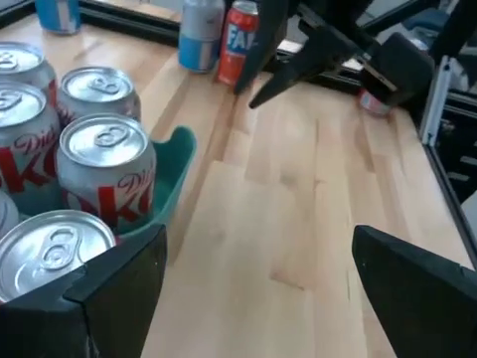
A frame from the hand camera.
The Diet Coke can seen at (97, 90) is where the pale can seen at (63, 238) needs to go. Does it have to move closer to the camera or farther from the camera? Farther.
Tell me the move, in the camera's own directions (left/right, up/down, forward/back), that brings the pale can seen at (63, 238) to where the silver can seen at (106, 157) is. 6 millimeters to the right, 43 millimeters up and 41 millimeters forward.
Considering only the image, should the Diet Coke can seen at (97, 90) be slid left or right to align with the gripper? Right.
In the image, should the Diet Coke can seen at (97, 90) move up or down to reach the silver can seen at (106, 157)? Down.
